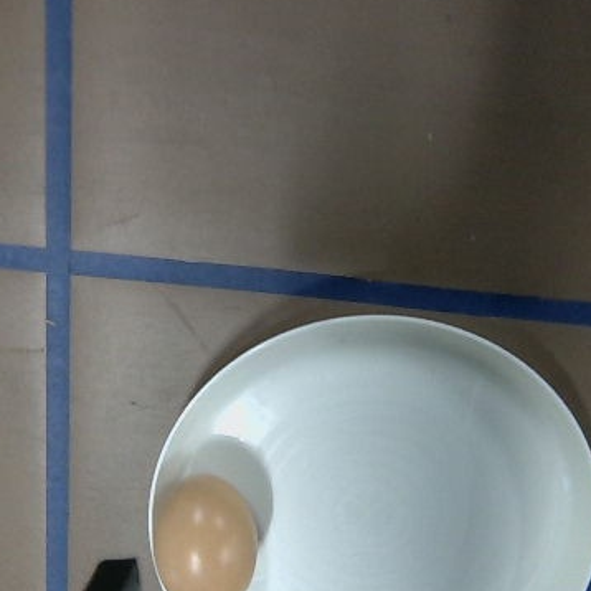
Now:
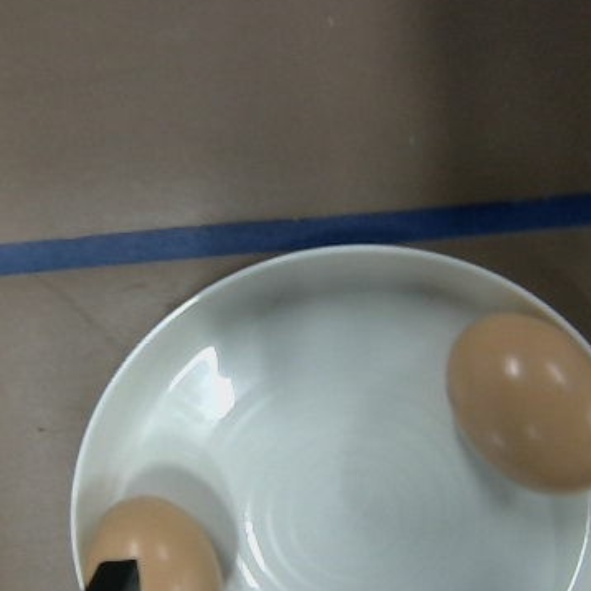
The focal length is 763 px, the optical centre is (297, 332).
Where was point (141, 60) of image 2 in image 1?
[273, 135]
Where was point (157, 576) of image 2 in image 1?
[212, 538]
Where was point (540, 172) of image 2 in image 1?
[566, 280]
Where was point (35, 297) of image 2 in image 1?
[150, 302]
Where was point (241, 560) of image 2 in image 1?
[273, 531]
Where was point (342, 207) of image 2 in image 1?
[407, 278]
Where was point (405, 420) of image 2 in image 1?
[422, 448]
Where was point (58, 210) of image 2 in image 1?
[182, 238]
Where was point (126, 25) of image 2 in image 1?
[266, 106]
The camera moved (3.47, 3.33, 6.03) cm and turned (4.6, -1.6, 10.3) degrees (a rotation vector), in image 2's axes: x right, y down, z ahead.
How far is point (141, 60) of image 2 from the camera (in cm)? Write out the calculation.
Same point in image 1: (273, 135)
Lens distortion: small
Without the rotation = (273, 135) rotated by (-4.6, 1.6, -10.3) degrees = (266, 204)
Parallax in y = 204 - 60 = 144 px
Pixels from centre = 204 - 332 = -128 px
Depth = (focal length * move down - pixels from centre * move ahead) / parallax = (763 * 3.33 - (-128) * 6.03) / 144 = (2540.79 - (-771.84)) / 144 = 3312.63 / 144 = 23.0 cm
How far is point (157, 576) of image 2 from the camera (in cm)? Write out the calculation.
Same point in image 1: (212, 538)
Lens distortion: small
Without the rotation = (212, 538) rotated by (-4.6, 1.6, -10.3) degrees = (276, 615)
Parallax in x = 276 - 157 = 119 px
Pixels from centre = 276 - 297 = -21 px
Depth = (focal length * move right - pixels from centre * move ahead) / parallax = (763 * 3.47 - (-21) * 6.03) / 119 = (2647.61 - (-126.63)) / 119 = 2774.24 / 119 = 23.3 cm
